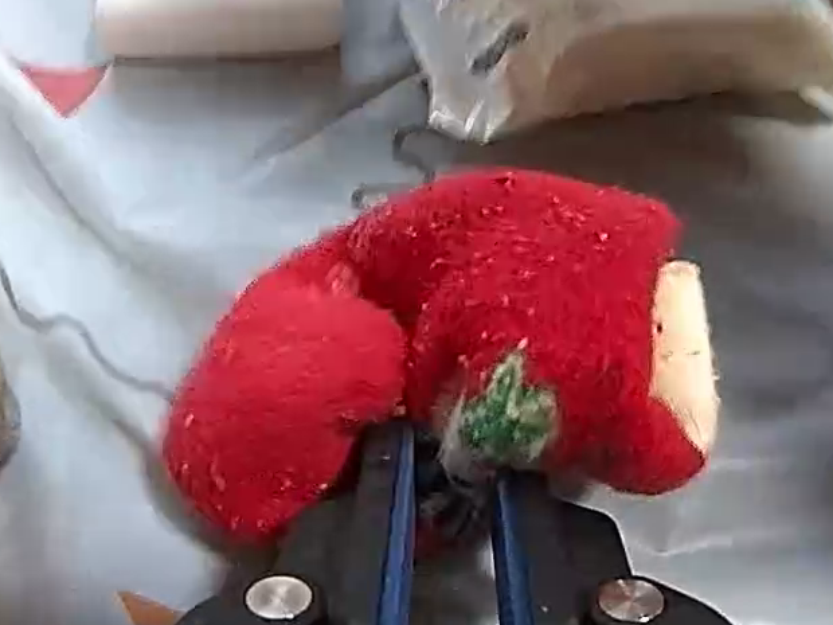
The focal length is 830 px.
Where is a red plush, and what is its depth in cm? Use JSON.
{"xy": [454, 329], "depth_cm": 10.2}
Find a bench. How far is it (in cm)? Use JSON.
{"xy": [723, 491], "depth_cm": 14.4}
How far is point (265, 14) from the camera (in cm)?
18.6
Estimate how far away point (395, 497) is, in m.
0.092
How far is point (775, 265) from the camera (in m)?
0.177
